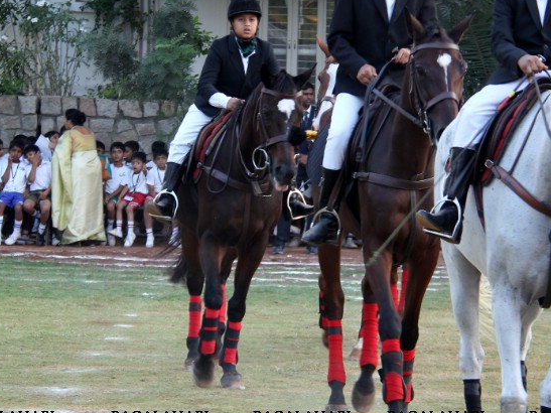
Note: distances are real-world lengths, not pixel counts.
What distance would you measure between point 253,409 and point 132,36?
22.1 meters

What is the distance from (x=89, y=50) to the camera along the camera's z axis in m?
25.6

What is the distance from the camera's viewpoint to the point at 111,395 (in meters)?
9.22

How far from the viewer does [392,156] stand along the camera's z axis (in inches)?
335

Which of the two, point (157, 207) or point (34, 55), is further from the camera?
point (34, 55)

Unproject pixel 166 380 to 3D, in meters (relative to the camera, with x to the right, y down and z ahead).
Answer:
(-0.85, 1.35, 9.99)

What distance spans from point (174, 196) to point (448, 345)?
123 inches

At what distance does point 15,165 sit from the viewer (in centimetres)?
2253

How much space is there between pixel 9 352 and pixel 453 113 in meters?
5.01

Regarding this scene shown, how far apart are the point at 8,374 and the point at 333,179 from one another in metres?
3.01

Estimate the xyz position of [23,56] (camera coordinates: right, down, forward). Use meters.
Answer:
(-5.31, -3.16, 27.05)

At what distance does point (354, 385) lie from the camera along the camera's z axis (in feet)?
30.8

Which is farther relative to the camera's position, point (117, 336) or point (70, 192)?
point (70, 192)

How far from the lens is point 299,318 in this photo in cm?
1393

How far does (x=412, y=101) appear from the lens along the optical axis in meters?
8.27

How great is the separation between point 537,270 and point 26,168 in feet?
55.7

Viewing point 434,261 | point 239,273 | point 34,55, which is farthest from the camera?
point 34,55

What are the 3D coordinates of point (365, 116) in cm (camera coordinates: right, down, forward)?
(62, -62, 882)

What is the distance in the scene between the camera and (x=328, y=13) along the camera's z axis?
95.2 feet

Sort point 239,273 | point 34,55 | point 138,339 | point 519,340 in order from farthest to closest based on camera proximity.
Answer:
point 34,55 → point 138,339 → point 239,273 → point 519,340

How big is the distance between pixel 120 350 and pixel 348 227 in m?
3.06

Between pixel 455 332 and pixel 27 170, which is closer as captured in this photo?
pixel 455 332

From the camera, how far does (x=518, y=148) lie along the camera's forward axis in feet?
22.8
